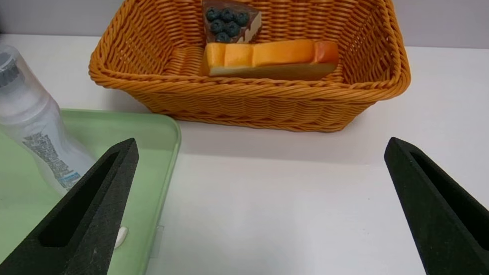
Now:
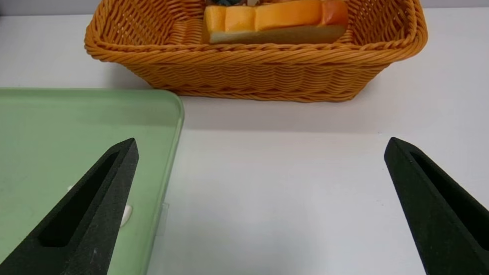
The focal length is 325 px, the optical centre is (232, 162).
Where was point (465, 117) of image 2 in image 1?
[445, 151]
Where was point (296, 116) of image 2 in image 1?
[288, 144]
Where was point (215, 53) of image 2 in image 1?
[213, 85]
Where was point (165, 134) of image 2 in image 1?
[162, 157]
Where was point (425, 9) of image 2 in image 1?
[409, 50]
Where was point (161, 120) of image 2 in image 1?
[158, 143]
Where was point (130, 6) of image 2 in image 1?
[133, 34]
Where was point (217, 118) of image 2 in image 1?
[212, 144]
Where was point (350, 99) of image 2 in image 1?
[339, 130]
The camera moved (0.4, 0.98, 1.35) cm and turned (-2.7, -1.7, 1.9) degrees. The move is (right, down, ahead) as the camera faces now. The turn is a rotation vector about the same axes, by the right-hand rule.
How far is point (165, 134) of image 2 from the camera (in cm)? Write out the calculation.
Same point in image 1: (162, 157)
Lens distortion: small
With the camera's turn undone = (162, 157) rotated by (2.7, 1.7, -1.9) degrees = (172, 144)
Shift in y = 144 − 134 = 10 px
Pixels from centre = 144 − 162 = -18 px
Depth = (focal length × move down − pixels from centre × move ahead) / shift = (325 × 0.98 − (-18) × 1.35) / 10 = (318.5 − (-24.3)) / 10 = 342.8 / 10 = 34.3 cm
